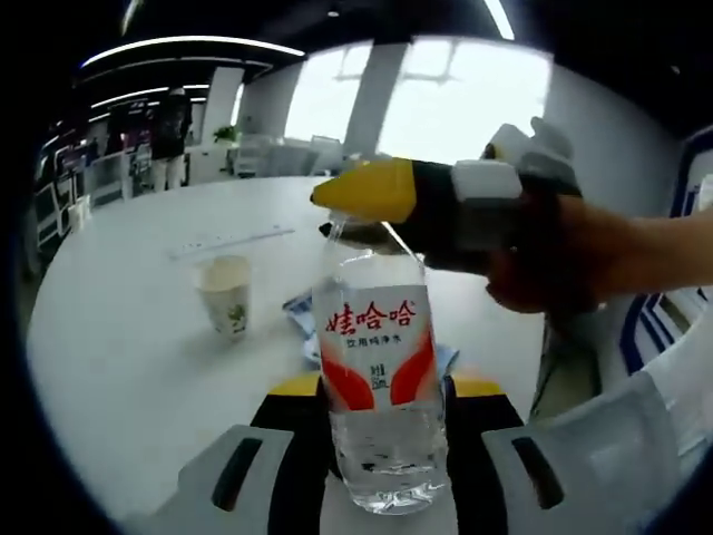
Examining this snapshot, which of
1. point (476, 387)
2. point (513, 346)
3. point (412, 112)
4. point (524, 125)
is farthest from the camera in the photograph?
point (412, 112)

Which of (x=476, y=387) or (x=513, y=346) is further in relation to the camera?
(x=513, y=346)

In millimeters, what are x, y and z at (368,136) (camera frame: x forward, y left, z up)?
(2641, 148, 1762)

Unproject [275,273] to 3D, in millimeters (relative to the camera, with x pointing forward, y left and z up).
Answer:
(362, 170, 3)

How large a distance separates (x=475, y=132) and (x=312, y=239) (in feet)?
7.543

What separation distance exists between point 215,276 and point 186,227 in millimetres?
345

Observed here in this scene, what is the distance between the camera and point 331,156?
2118 mm

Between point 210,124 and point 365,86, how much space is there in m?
3.650

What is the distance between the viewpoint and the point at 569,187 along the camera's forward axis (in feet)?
0.335

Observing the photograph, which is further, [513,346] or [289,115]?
[289,115]

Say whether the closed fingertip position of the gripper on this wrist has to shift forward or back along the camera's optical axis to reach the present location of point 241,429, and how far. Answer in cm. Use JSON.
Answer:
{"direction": "back", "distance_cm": 6.9}

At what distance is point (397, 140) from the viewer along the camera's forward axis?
248.0 cm

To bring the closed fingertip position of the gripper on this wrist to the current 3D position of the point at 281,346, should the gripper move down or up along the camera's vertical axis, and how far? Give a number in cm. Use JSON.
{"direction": "down", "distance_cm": 3.1}

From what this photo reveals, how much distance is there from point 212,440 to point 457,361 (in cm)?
30.2

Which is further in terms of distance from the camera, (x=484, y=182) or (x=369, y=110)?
(x=369, y=110)

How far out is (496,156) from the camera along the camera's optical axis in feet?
0.461

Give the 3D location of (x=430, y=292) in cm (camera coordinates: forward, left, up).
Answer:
(43.3, -9.4, -3.2)

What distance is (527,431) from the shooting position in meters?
0.049

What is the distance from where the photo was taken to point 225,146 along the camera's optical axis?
2187 millimetres

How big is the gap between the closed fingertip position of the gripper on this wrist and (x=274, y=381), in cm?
14.5

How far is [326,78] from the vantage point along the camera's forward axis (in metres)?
2.771

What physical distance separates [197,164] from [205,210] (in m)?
2.471

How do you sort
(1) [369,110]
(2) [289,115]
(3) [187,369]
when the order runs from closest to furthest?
(3) [187,369], (1) [369,110], (2) [289,115]

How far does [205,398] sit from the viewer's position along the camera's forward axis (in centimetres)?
15.9

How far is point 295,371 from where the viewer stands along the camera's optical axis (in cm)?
22.4

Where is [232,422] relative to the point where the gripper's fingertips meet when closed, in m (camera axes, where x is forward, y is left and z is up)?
(0.027, 0.131, -0.083)

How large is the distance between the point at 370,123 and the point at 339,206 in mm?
3102
